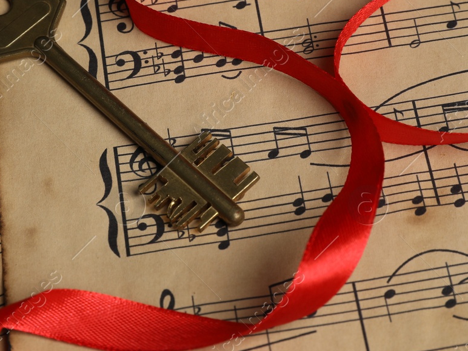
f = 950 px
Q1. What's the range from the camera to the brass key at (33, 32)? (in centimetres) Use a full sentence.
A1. From where the picture was taken, the brass key at (33, 32) is about 25.5 cm away.

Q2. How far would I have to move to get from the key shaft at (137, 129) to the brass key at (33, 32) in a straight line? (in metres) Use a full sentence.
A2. The actual distance between the key shaft at (137, 129) and the brass key at (33, 32) is close to 0.041 m.

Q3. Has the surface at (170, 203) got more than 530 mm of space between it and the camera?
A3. no

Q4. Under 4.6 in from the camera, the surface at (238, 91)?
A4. no

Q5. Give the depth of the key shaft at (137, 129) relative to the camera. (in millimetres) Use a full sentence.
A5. The estimated depth of the key shaft at (137, 129) from the camera is 241 mm.

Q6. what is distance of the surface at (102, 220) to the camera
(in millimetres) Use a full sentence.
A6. The surface at (102, 220) has a depth from the camera of 236 mm.

